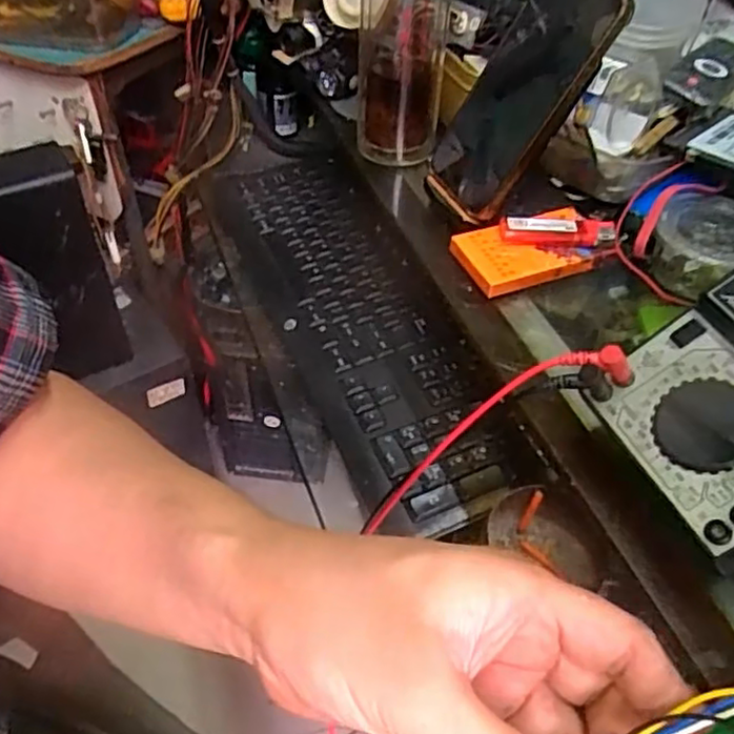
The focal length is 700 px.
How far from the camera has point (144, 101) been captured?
1114 mm

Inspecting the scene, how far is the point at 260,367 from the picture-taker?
1062 mm

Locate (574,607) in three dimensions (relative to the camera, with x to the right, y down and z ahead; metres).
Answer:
(0.067, 0.078, 0.226)

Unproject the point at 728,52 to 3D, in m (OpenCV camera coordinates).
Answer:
(0.293, -0.255, 0.566)

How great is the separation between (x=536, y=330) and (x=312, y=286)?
23.9 centimetres

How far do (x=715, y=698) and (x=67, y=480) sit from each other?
0.26 metres

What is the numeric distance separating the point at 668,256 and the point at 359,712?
0.39 metres

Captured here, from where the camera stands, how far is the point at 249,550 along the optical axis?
0.807ft

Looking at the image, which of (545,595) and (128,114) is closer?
(545,595)

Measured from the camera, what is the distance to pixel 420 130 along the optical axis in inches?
23.58

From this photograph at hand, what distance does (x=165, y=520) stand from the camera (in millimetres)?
271

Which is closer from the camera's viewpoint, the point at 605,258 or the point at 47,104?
the point at 605,258

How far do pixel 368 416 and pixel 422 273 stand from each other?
167mm

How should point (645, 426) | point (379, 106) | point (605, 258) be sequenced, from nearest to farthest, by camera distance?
1. point (645, 426)
2. point (605, 258)
3. point (379, 106)

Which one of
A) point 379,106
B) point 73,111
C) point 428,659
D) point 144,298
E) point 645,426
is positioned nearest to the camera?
point 428,659

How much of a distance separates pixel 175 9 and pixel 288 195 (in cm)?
23.7

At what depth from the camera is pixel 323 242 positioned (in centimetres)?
67.6

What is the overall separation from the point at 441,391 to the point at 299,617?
346 millimetres

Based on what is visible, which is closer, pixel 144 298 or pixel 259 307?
pixel 259 307

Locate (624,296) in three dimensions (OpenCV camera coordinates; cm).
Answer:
(19.2, -5.3, 52.1)

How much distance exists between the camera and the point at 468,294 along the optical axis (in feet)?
1.56

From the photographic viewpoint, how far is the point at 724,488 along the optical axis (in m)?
0.32

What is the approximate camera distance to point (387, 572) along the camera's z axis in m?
0.23
